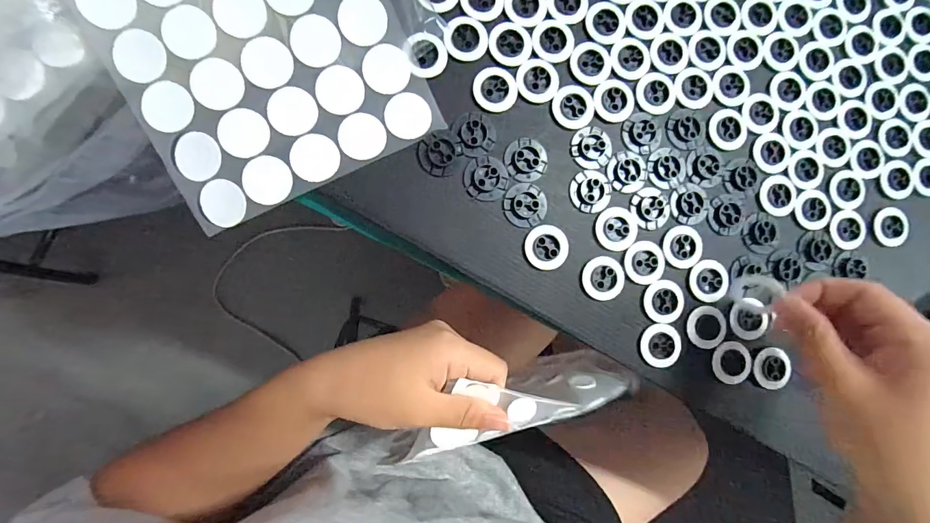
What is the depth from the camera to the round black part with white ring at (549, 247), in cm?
26.5
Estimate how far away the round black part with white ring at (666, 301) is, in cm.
27.5
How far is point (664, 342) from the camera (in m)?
0.27
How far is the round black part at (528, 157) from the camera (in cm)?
26.5
